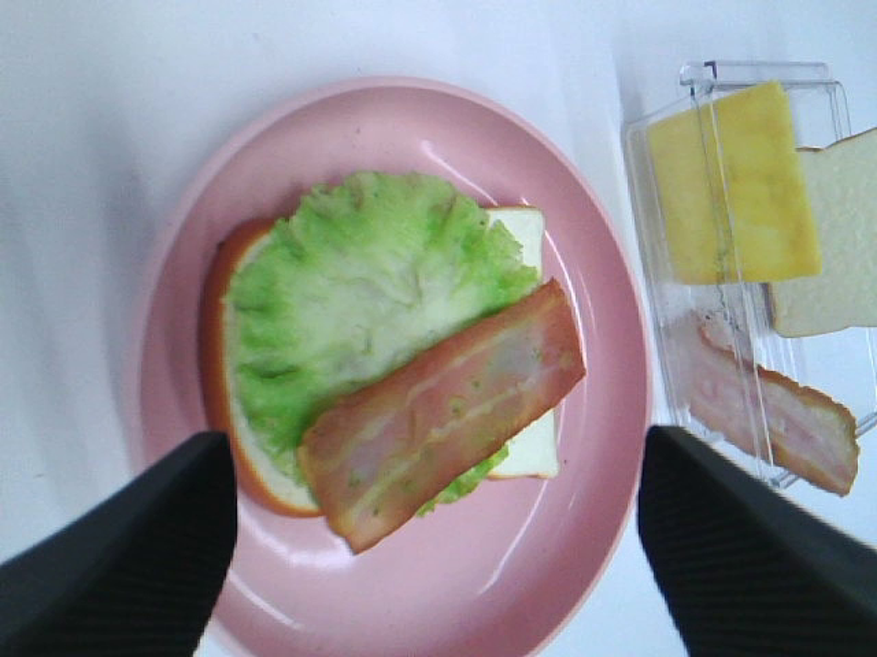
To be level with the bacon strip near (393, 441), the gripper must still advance 86 mm.
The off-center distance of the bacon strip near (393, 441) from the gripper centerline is 12 mm to the left.
